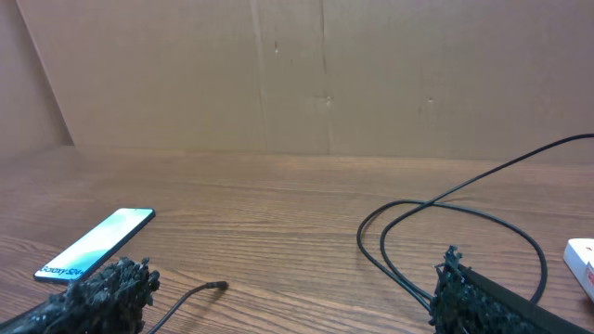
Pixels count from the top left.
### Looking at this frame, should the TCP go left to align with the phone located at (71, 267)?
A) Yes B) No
A) Yes

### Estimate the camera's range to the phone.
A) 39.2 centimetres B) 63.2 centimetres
A) 39.2 centimetres

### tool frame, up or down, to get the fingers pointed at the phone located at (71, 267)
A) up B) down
B) down

